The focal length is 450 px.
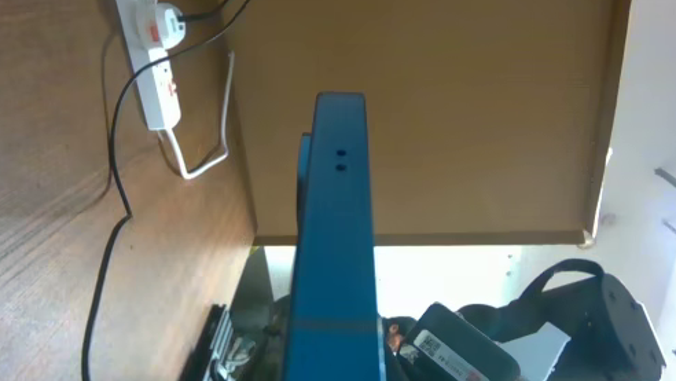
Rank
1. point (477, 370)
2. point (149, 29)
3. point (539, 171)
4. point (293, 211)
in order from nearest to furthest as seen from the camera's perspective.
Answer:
point (477, 370) → point (149, 29) → point (539, 171) → point (293, 211)

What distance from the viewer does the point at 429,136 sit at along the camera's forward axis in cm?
95.2

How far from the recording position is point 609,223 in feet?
8.901

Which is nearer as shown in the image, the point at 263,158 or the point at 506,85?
the point at 506,85

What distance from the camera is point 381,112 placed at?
3.072 ft

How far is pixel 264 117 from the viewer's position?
37.97 inches

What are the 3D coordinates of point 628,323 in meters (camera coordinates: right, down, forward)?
(0.153, 0.070, 0.237)

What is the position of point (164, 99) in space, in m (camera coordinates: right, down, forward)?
(-0.219, -0.114, 0.555)

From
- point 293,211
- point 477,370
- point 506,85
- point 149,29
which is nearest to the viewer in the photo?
point 477,370

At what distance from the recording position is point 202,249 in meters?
0.726

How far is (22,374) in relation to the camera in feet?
1.132

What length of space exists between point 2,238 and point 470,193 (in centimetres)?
87.0

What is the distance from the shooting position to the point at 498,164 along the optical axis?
97.0cm

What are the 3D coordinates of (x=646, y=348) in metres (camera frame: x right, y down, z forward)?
(0.162, 0.083, 0.236)

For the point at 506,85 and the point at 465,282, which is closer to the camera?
the point at 506,85

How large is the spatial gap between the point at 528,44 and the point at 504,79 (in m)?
0.076

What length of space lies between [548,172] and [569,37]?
0.930 feet

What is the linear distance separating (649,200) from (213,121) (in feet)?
9.013

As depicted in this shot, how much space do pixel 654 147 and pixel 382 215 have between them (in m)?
2.213

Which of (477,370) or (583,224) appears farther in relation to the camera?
(583,224)

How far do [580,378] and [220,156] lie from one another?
713 mm

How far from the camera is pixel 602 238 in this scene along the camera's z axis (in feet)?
9.057

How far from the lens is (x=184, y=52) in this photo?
0.686m
